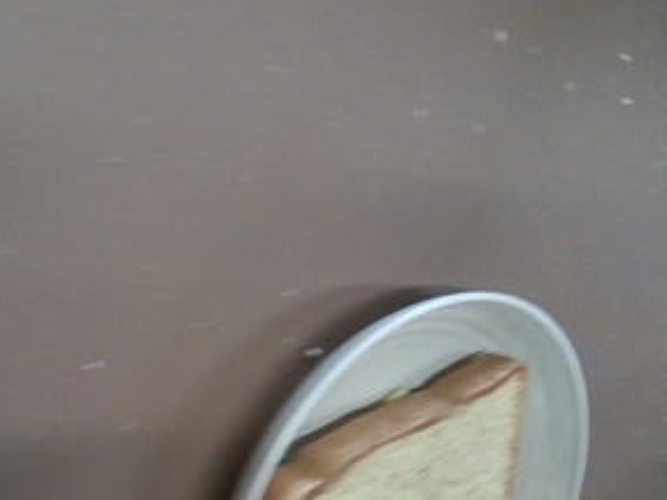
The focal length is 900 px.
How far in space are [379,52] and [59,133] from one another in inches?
4.69

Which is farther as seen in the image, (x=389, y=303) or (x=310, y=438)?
(x=389, y=303)

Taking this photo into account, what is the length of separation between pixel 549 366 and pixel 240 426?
0.147 metres

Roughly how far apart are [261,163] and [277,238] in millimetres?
26

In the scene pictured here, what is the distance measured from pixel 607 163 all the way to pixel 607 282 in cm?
5.8

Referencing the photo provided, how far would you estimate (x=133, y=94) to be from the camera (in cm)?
25.9

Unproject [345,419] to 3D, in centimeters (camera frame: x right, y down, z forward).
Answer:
(0.4, 6.3, 33.0)

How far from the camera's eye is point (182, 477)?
0.296 meters

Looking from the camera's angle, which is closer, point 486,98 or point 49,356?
point 49,356

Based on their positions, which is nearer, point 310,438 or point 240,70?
point 240,70

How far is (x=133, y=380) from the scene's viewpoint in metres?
0.276

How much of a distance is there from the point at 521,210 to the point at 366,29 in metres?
0.115

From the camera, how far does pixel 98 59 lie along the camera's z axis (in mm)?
250

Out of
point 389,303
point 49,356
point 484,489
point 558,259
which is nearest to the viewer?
point 49,356

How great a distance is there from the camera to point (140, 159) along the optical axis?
0.866 ft

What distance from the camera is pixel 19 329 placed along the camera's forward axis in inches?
9.78

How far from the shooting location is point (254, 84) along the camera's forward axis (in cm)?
28.6

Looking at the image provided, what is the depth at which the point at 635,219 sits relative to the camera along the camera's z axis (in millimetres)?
444

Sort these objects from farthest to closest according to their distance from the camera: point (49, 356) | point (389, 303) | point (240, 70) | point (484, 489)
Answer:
point (484, 489) → point (389, 303) → point (240, 70) → point (49, 356)

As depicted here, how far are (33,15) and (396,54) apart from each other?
0.427 ft

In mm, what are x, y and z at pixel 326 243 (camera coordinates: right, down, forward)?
(-3, -2, 318)

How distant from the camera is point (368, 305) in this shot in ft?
1.108

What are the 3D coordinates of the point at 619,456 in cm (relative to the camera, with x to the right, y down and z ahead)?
(15.4, 11.2, 48.9)
